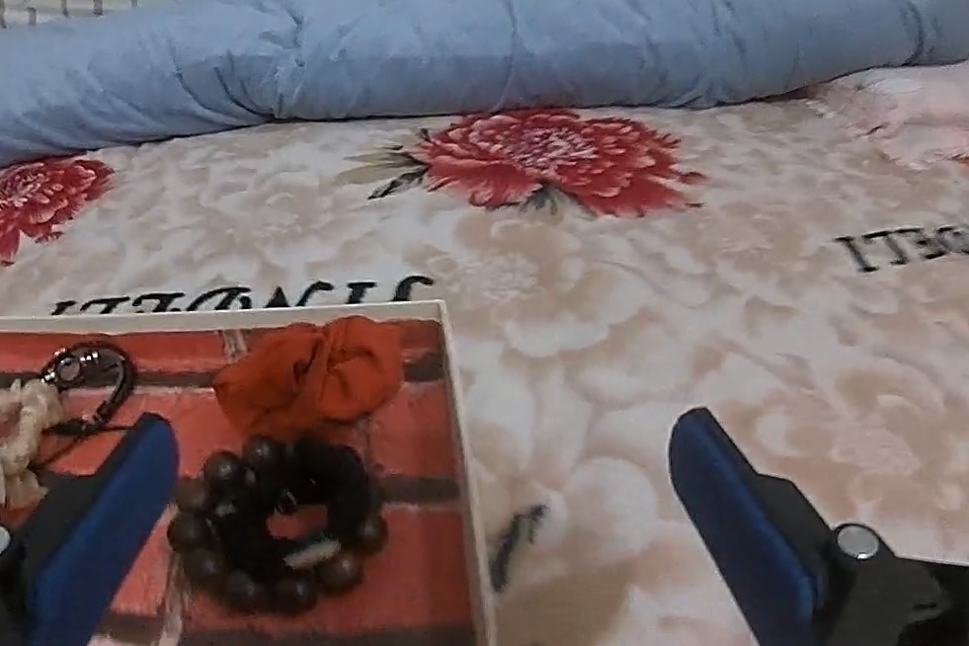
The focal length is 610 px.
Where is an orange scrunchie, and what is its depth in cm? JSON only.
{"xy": [311, 379], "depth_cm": 25.5}
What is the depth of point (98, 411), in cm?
28.6
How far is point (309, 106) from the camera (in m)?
0.672
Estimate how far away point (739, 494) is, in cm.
8.1
